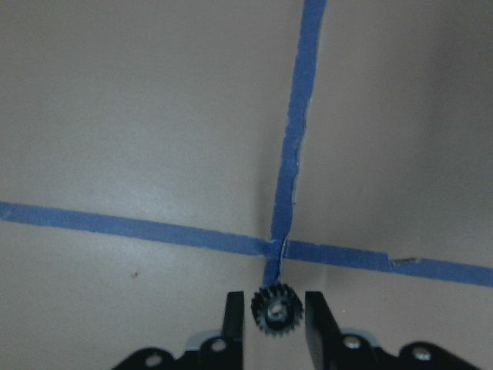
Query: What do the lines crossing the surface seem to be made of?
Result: Blue tape
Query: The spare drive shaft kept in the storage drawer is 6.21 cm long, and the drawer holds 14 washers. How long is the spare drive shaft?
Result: The spare drive shaft is 6.21 cm long.
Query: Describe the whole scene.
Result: A dark, toothed gear sits between two black gripper fingers at the bottom of the view. Beneath them is a plain grey surface with two blue strips crossing each other. The surface is otherwise mostly bare, apart from a few small marks.
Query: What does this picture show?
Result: It shows a small dark gear between the black fingers of a gripper, over a grey surface marked with crossing blue strips.
